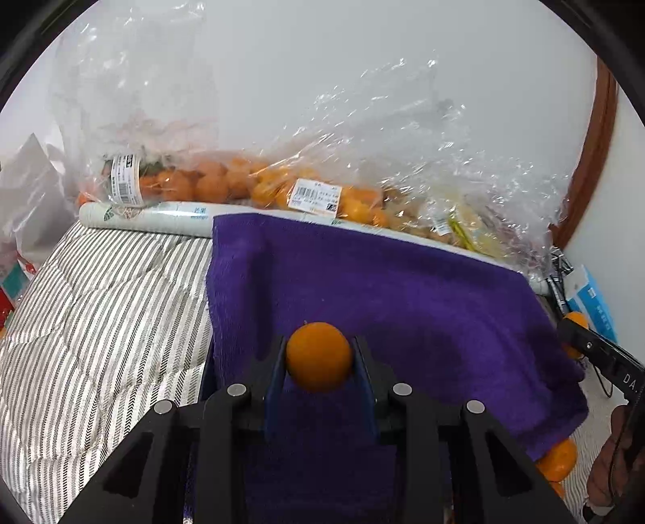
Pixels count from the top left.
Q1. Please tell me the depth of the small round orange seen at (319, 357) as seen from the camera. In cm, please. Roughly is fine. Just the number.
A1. 10

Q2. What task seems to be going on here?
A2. A gripper seems to be picking up or placing an orange fruit.

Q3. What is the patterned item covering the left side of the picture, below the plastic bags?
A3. striped quilted fabric

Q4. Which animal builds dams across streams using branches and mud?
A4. a beaver

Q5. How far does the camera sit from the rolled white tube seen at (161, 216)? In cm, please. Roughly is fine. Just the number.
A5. 20

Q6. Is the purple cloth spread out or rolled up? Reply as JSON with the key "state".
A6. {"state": "spread out"}

